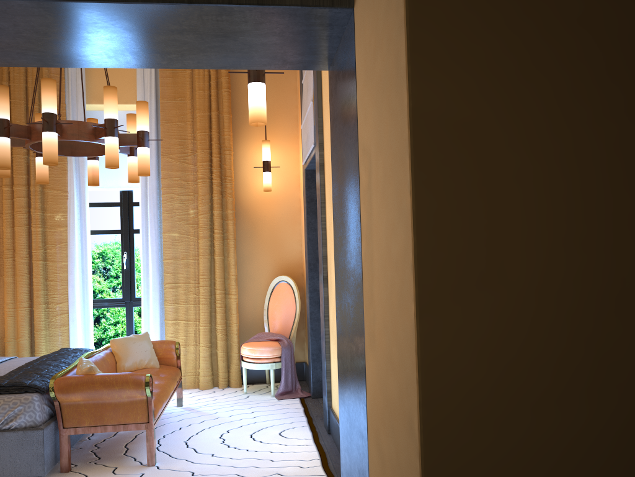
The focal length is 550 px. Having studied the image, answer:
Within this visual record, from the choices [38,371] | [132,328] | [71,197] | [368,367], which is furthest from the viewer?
[132,328]

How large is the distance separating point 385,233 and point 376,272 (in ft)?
0.53

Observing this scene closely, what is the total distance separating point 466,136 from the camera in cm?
123

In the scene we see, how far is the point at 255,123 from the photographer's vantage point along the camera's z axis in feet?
9.04

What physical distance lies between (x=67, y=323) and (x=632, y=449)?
539 centimetres

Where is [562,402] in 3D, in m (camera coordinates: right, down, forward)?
(0.55, 0.34, 1.24)

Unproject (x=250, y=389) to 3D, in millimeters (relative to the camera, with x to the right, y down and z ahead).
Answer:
(-685, 1413, 5596)

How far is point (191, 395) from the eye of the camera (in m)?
5.38

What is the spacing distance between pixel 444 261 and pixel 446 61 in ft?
1.46

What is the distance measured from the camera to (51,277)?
5.54 metres

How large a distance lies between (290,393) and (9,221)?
325cm

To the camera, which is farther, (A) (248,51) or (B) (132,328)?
(B) (132,328)

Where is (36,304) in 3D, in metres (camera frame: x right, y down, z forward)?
(-2.79, 0.53, 5.45)

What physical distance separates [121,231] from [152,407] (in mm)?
2956

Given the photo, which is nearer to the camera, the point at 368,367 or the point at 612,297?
the point at 612,297

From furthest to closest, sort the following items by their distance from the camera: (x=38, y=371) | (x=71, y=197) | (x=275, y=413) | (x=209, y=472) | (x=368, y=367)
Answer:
(x=71, y=197) > (x=275, y=413) > (x=38, y=371) > (x=209, y=472) > (x=368, y=367)

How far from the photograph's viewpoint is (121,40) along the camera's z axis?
6.45ft

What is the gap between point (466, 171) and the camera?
4.03 feet

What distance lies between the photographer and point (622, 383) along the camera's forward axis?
4.14ft

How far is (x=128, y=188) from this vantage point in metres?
6.01

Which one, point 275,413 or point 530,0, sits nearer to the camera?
point 530,0

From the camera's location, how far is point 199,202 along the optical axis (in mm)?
5667

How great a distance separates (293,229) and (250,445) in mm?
2654
